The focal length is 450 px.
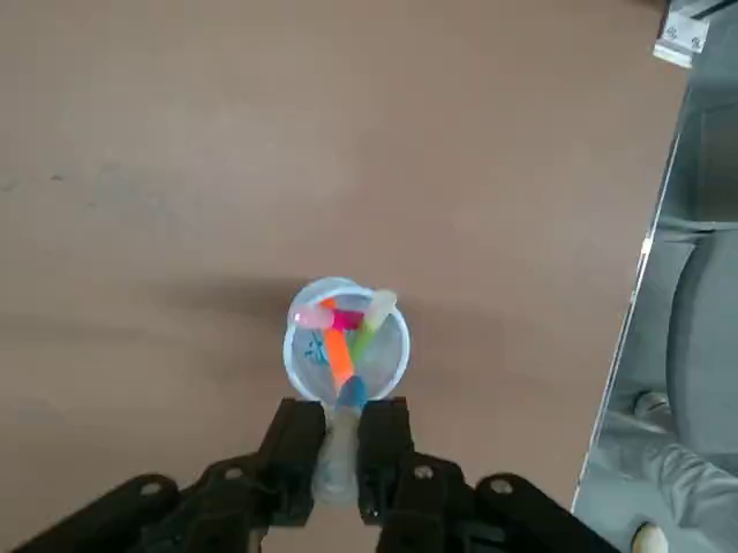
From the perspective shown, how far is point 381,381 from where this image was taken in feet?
1.07

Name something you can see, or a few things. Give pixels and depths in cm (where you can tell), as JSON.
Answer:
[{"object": "pen", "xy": [347, 394]}, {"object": "cup", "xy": [345, 340], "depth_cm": 33.6}]

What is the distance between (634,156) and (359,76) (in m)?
0.29

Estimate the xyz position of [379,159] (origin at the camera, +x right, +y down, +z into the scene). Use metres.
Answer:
(0.007, -0.109, 0.399)

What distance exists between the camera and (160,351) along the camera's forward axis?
0.38 meters

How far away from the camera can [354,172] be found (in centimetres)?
39.6

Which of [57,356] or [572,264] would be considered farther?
[572,264]

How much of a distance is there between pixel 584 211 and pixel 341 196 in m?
0.25

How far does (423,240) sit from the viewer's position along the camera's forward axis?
41.7 cm

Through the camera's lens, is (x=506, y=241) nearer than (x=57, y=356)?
No

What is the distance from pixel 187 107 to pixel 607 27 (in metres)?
0.40

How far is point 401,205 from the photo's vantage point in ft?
1.34

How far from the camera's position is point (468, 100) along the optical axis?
0.41 metres

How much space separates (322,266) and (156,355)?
160 millimetres

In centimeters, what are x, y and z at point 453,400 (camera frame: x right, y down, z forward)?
(8.1, 11.8, 44.3)

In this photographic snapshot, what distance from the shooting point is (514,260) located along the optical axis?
17.31 inches

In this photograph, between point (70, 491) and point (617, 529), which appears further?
point (617, 529)

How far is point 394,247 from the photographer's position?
412 mm
